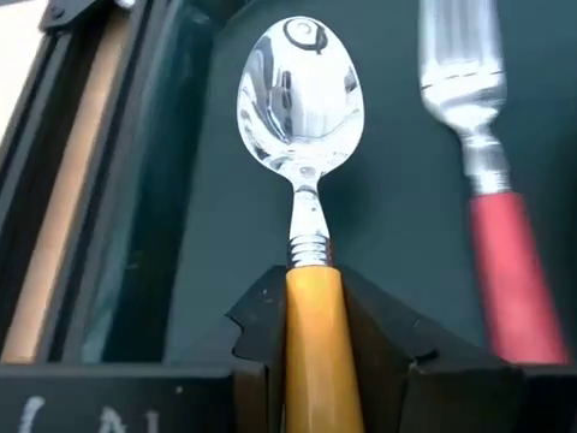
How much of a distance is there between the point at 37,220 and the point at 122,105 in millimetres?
69

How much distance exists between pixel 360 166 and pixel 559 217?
0.242 ft

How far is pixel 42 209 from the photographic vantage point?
0.185m

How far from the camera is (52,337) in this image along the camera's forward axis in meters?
0.142

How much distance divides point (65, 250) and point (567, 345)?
0.616ft

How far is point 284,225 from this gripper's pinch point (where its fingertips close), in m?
0.054

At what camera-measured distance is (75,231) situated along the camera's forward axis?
16.1 cm

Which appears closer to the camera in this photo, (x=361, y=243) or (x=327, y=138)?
(x=327, y=138)

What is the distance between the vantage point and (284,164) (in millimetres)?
122

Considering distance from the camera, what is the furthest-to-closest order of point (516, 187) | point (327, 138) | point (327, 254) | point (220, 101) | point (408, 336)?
1. point (220, 101)
2. point (516, 187)
3. point (327, 138)
4. point (327, 254)
5. point (408, 336)

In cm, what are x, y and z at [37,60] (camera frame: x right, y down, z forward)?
(-14.5, -9.0, 21.7)

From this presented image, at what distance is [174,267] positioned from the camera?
160mm

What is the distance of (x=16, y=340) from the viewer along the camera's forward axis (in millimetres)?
159

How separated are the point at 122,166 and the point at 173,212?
3.2cm

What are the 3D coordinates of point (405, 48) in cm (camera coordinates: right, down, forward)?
(5.5, -7.9, 18.6)

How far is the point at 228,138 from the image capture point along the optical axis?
0.182 meters

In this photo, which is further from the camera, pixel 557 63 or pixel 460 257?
pixel 557 63

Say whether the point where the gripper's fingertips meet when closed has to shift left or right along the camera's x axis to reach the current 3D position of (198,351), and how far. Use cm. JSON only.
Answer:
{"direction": "left", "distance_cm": 1.9}

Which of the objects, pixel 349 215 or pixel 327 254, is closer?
pixel 327 254

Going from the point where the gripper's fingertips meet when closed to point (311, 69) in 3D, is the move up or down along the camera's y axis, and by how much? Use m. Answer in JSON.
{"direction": "up", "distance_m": 0.070}

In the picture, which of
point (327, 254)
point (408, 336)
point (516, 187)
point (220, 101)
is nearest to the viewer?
point (408, 336)

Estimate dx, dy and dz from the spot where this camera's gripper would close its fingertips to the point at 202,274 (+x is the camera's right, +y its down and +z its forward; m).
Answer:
(-0.040, 0.004, 0.048)

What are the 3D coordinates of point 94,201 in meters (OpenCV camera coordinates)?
(-0.085, -0.007, 0.167)

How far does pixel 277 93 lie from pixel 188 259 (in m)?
0.077

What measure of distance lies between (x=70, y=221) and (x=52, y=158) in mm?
52

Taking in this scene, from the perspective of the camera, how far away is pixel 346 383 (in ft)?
0.257

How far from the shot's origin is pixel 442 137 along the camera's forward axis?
0.164 meters
